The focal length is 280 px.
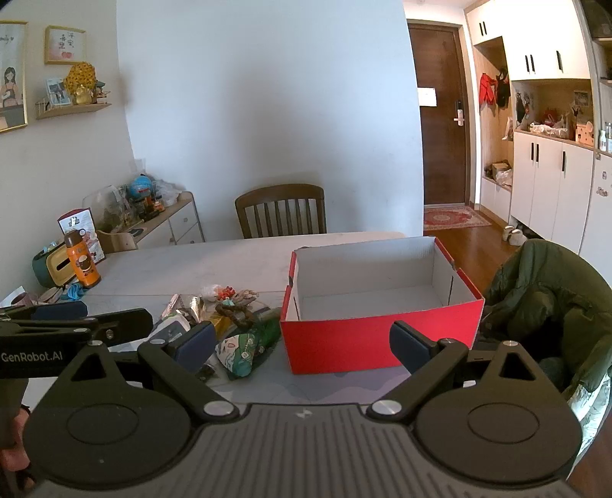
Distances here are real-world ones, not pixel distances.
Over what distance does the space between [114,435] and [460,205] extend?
345.6 cm

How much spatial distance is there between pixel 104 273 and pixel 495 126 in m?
3.43

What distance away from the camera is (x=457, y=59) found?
2.28 m

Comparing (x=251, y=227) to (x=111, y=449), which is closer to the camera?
(x=111, y=449)

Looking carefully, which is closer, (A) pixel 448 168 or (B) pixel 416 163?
(B) pixel 416 163

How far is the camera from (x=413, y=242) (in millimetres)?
530

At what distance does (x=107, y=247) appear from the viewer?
106.5 centimetres

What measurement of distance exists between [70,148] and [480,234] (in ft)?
9.93

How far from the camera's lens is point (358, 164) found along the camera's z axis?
1.40 m

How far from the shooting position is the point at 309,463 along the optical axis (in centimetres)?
4.2

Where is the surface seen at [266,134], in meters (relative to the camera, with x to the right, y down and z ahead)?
(-0.196, -0.616, 1.332)

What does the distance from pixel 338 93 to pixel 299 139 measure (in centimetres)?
30.7

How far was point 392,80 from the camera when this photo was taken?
117.5 centimetres

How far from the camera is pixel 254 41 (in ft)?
3.61

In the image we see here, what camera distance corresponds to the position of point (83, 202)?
3.347 feet

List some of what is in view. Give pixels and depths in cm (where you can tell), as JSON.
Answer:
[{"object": "green jacket", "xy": [546, 303], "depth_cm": 61.4}, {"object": "wooden chair", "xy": [281, 211], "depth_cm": 145.5}, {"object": "green tissue box", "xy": [50, 268]}, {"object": "pale table", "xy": [184, 264], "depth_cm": 82.3}, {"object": "green patterned pouch", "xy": [241, 354], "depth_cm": 40.4}, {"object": "orange bottle", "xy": [82, 261], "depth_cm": 70.7}]

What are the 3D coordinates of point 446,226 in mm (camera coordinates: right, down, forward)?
(1354, -302, 2505)

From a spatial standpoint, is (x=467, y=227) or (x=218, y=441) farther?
(x=467, y=227)
